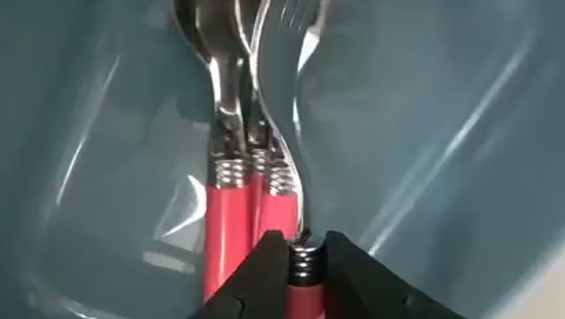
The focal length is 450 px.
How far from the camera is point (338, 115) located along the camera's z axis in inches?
5.72

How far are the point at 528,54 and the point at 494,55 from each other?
0.012 meters

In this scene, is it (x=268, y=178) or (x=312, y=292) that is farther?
(x=268, y=178)

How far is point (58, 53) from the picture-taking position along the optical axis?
123mm

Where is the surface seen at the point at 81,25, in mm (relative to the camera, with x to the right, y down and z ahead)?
(-55, -37, 121)

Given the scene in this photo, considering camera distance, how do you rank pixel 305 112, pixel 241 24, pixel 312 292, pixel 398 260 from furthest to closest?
pixel 398 260 > pixel 305 112 > pixel 241 24 > pixel 312 292

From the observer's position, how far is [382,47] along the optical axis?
138 millimetres

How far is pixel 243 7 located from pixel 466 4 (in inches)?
2.64

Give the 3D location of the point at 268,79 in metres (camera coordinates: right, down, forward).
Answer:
(-0.004, -0.020, 0.112)

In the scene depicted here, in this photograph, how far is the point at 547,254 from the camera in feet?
0.622

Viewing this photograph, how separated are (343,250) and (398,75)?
71 millimetres

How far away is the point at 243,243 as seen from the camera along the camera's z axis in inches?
5.03

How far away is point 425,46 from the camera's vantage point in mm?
140

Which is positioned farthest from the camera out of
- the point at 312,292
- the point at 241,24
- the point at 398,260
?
the point at 398,260

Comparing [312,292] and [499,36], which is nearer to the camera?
[312,292]

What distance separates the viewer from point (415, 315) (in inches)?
2.57

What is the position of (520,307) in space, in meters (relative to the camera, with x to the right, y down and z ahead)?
(0.106, 0.066, 0.201)

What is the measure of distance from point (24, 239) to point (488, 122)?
6.38 inches

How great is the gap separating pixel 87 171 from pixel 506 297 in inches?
7.04

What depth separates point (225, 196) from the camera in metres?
0.126

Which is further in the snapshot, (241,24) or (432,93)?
(432,93)

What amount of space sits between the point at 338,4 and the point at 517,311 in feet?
0.528

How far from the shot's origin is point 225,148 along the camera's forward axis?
127 millimetres
